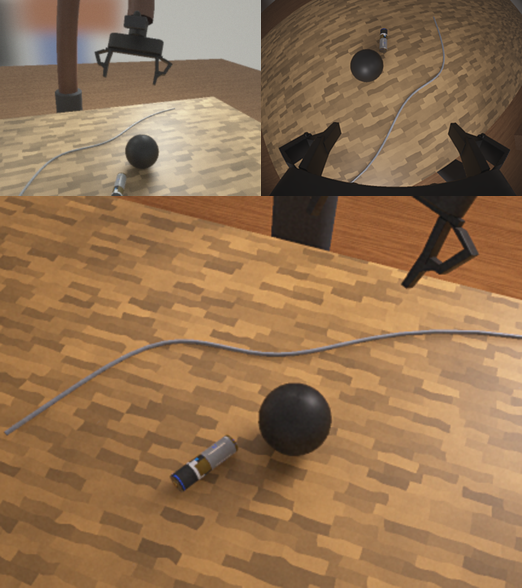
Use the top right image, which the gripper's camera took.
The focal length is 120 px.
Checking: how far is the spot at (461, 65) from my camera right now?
28.0 cm.
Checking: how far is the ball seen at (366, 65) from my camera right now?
19.9 cm.
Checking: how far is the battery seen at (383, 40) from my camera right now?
25.9 cm.
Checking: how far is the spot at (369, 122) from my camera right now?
24.5 cm.
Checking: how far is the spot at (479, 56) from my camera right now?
29.0 cm.
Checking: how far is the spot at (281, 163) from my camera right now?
20.8 cm.
